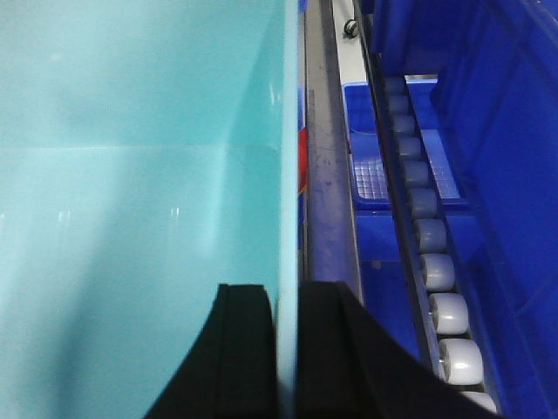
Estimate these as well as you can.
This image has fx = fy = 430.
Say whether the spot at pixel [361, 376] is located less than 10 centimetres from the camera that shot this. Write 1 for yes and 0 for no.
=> 1
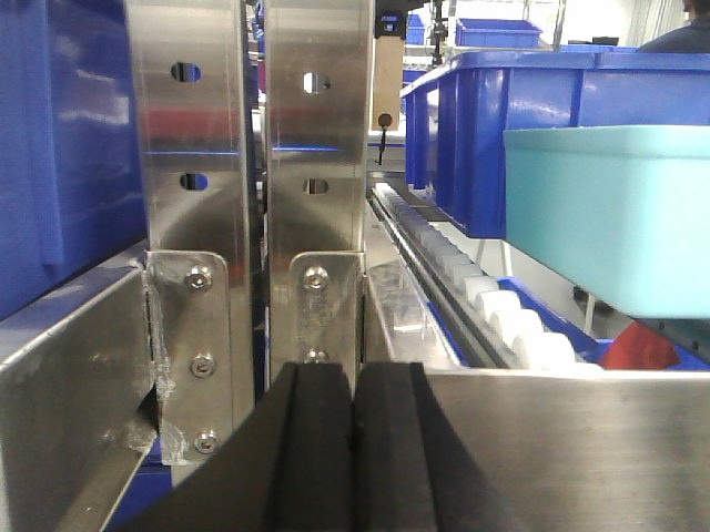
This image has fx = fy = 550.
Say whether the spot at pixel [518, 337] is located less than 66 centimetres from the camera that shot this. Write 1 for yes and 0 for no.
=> 1
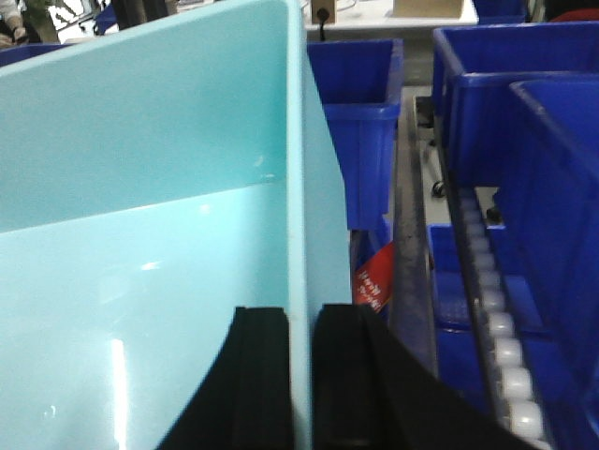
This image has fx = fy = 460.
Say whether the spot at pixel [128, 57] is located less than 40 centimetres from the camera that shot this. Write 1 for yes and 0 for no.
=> 1
